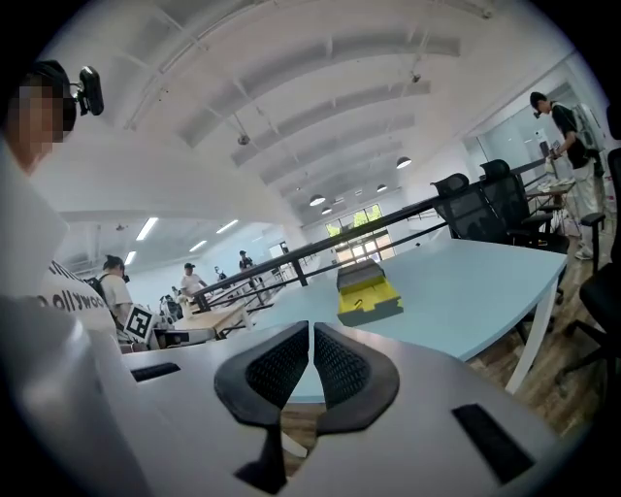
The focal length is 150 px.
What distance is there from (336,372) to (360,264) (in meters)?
0.716

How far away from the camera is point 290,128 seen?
2.955 meters

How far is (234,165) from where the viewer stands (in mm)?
3301

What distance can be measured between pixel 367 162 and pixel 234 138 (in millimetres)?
4927

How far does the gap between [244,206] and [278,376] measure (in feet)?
13.429

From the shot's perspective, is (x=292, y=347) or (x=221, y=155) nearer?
(x=292, y=347)

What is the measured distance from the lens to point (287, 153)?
3.841 metres

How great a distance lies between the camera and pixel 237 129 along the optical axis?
174.1 centimetres

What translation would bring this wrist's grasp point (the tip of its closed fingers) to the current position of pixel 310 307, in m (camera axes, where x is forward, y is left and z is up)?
(0.571, -0.003, -0.232)

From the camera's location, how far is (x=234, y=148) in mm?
2878

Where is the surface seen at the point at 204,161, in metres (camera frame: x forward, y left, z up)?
(2.383, 2.213, 1.800)

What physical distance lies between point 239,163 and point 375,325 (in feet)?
14.454

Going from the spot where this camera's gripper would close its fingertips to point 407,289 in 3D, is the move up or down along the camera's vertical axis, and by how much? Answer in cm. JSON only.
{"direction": "down", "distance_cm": 9.5}

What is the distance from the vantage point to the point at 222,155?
9.469 ft

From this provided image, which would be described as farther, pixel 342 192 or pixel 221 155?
pixel 342 192

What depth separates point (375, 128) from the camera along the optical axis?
358.4cm

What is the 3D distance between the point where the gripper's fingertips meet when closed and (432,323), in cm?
36.2

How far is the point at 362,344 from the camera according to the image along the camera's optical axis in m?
0.069

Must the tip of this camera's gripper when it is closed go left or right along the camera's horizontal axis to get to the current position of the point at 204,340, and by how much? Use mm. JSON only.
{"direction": "left", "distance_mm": 207}

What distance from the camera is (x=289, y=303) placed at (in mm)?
823

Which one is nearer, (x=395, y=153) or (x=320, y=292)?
(x=320, y=292)

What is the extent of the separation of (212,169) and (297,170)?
2825 millimetres

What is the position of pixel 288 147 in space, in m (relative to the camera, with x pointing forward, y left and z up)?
(3.610, 0.620, 2.839)

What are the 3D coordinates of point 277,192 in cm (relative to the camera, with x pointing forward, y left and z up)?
(550.0, 133.3, 219.4)

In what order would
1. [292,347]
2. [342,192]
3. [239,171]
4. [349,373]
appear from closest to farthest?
[349,373], [292,347], [239,171], [342,192]

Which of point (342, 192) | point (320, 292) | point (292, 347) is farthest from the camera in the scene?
point (342, 192)

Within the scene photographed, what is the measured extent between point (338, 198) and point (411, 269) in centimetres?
658.6
